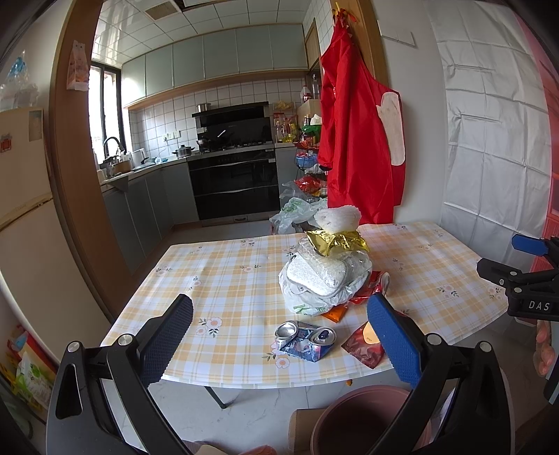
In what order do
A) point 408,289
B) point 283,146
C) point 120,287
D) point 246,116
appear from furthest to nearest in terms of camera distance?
point 246,116, point 283,146, point 120,287, point 408,289

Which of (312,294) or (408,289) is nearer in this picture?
(312,294)

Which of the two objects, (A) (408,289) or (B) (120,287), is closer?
(A) (408,289)

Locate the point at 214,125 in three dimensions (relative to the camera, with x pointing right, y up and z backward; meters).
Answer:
(-0.756, 1.265, -2.254)

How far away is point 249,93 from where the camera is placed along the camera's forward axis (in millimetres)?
2215

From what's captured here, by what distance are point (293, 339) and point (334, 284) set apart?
140 millimetres

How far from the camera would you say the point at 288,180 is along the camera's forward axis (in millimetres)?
2128

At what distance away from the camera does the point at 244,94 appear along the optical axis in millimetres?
2215

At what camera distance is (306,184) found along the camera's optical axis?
1671 millimetres

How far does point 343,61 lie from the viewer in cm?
58.4

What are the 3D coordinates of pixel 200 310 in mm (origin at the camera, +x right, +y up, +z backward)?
(-200, -199, -501)

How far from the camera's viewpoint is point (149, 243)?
1.678 meters

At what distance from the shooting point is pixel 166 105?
2165 mm

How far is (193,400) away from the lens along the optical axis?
0.636 m

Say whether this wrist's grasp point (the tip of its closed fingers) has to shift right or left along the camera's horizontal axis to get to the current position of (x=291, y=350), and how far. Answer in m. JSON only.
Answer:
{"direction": "right", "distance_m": 0.027}

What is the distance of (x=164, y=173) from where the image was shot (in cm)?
200.3

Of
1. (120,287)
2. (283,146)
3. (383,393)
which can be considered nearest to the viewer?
(383,393)

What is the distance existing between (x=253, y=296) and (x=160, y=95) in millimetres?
2593

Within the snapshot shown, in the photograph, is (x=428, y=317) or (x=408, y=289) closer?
(x=428, y=317)

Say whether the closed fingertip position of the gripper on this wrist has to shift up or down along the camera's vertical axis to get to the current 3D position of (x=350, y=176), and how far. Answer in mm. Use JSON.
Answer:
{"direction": "up", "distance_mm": 244}

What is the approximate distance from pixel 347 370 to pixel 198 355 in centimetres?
29.8

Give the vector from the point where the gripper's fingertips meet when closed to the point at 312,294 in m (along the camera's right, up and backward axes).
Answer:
(0.074, -0.098, -0.316)

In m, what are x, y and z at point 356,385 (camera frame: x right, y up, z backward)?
(0.319, -0.616, -0.667)

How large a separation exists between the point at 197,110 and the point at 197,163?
86.6cm

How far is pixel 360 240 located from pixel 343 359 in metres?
0.262

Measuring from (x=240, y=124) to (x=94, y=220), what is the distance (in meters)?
1.923

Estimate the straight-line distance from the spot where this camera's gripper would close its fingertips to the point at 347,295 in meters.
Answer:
0.317
